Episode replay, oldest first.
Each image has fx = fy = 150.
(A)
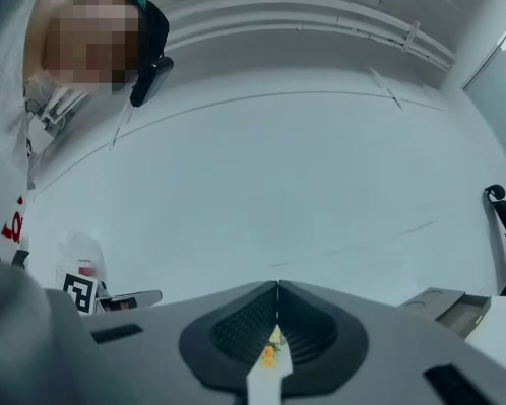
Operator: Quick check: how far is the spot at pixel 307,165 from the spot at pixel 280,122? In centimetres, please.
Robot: 32.1 cm
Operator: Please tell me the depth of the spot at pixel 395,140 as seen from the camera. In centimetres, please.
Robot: 68.2 cm
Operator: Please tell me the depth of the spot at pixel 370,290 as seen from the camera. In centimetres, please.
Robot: 48.5 cm
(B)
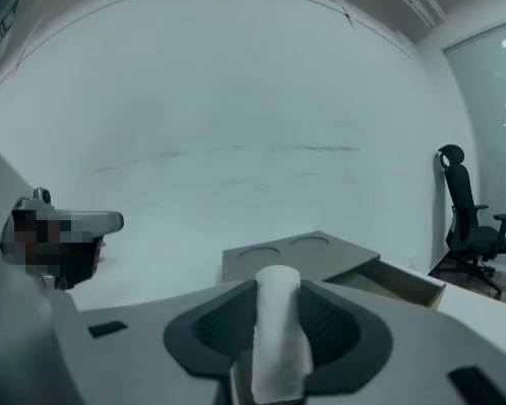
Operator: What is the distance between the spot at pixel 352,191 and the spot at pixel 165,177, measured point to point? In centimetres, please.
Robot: 64.6 cm
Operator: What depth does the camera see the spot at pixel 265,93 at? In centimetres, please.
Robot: 45.5 cm
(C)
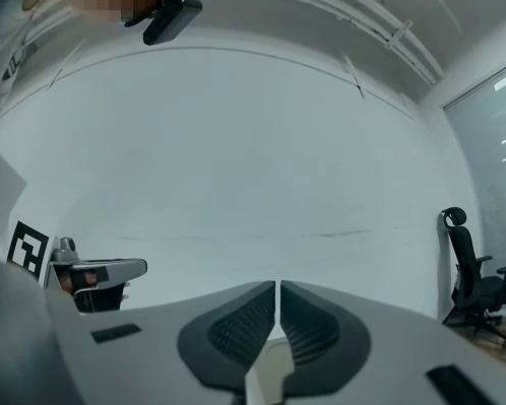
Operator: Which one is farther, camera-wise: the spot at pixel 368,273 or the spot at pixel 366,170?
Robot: the spot at pixel 366,170
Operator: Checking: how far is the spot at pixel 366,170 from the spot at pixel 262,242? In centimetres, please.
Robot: 61.4 cm
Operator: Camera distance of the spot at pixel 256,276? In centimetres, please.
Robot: 46.1 cm
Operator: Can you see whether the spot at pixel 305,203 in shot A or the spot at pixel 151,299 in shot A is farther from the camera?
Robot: the spot at pixel 305,203 in shot A
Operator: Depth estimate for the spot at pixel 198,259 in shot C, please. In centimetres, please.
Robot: 45.3 cm
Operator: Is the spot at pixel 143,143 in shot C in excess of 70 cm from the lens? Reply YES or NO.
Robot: NO
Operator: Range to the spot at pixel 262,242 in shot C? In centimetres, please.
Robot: 48.8 cm
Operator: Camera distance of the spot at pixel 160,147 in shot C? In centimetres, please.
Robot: 51.0 cm
